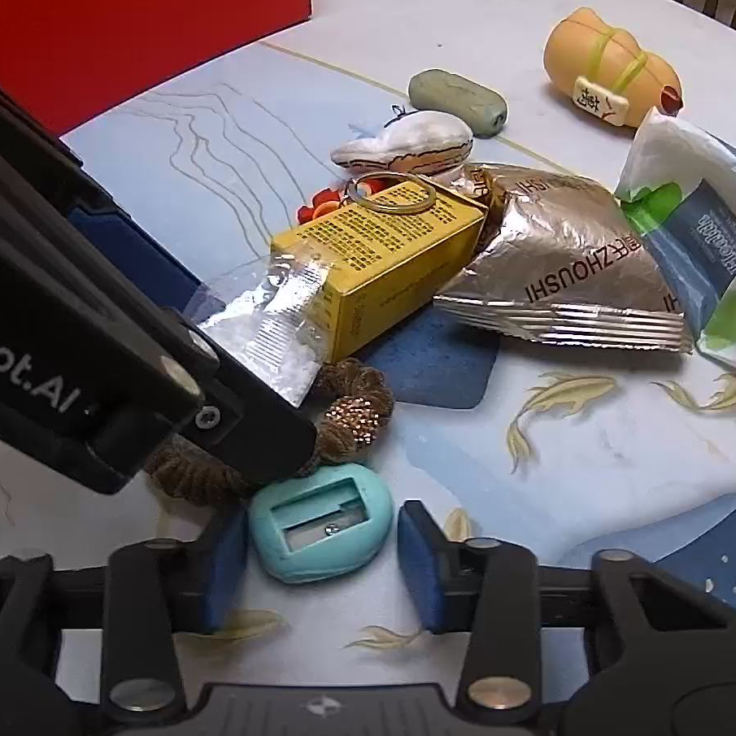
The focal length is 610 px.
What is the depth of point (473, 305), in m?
0.18
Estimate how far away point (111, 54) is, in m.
0.27
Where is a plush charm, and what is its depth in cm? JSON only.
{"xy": [596, 64], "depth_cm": 23.2}
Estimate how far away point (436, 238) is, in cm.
17.4
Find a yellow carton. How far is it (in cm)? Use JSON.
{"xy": [389, 262], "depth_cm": 16.6}
